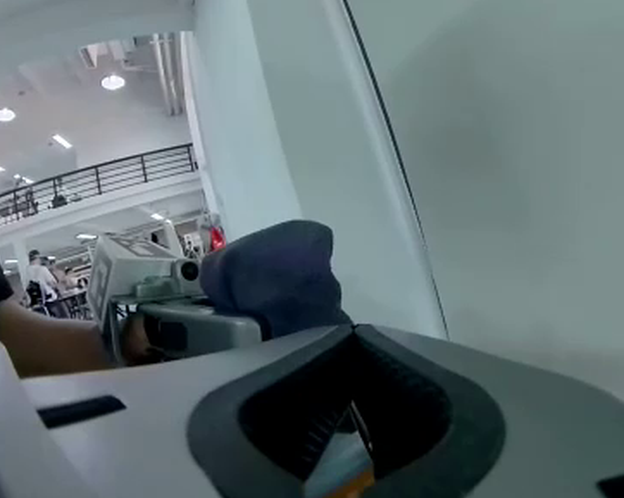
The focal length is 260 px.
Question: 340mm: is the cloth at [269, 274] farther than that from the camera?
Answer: nope

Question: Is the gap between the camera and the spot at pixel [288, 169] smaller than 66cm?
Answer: yep

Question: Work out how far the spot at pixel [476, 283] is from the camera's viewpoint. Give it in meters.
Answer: 0.419m

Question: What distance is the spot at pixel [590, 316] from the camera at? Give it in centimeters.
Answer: 23.9cm

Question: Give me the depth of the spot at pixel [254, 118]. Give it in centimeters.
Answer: 54.8cm

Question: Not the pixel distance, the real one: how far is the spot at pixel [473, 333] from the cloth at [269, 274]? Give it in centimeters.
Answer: 48.2cm

